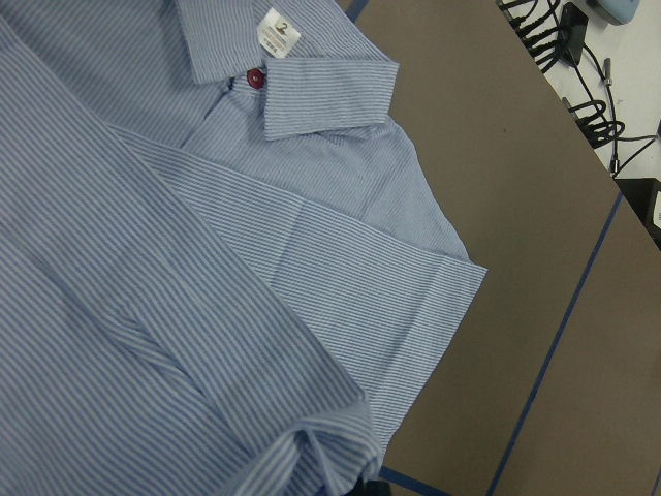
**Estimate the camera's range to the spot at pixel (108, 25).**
261 mm.

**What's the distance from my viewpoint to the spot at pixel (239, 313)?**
207 mm.

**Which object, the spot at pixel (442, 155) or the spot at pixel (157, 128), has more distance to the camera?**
The spot at pixel (442, 155).

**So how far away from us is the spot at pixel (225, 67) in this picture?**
290 mm.

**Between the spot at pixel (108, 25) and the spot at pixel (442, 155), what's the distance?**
266 mm.

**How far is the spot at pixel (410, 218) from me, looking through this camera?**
395 mm.

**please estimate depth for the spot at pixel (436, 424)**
440 mm.

